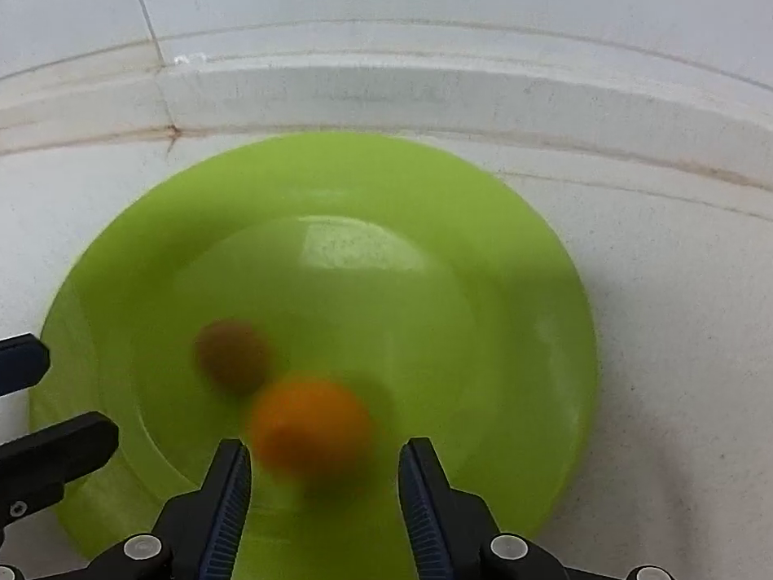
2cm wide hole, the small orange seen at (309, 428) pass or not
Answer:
Nope
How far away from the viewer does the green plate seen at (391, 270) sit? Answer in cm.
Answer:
20.4cm
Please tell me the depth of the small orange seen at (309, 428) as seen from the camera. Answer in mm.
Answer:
147mm
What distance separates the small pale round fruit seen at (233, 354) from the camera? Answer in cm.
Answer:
17.7cm
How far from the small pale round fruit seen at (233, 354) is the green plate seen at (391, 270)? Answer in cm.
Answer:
7.4cm
